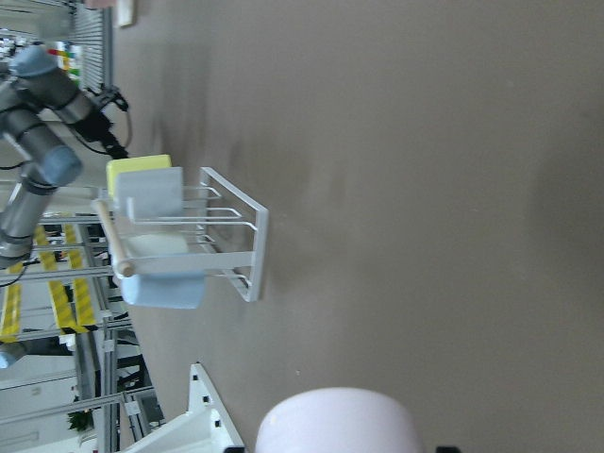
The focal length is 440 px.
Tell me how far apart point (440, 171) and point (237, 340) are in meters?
0.45

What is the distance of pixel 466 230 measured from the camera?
0.968 feet

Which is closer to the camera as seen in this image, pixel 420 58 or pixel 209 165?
pixel 420 58

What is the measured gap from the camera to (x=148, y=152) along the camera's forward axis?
3.746ft

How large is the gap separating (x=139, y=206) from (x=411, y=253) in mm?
364

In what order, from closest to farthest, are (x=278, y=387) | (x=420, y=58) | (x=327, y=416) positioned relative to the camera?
(x=327, y=416) → (x=420, y=58) → (x=278, y=387)

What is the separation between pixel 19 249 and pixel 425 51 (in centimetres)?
98.4

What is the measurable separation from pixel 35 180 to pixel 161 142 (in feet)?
0.89

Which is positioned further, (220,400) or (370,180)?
(220,400)

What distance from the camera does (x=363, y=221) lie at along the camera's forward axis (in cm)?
38.8

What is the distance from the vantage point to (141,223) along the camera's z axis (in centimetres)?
56.4

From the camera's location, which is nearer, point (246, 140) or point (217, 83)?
point (246, 140)

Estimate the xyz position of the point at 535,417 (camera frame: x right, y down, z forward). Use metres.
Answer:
(0.137, 0.114, 0.257)

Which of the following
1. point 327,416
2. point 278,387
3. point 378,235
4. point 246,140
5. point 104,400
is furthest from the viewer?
point 104,400

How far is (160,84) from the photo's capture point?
100.0cm

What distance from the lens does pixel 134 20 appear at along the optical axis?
1.22 metres

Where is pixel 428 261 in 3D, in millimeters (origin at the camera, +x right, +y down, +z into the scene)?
(94, 27, 325)

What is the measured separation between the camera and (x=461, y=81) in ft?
0.96

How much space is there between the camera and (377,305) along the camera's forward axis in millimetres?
376

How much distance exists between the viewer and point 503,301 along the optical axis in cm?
27.3

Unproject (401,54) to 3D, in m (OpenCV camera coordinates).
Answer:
(0.076, -0.133, 0.339)

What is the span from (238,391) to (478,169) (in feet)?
1.70

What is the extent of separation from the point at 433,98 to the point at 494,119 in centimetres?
5.4
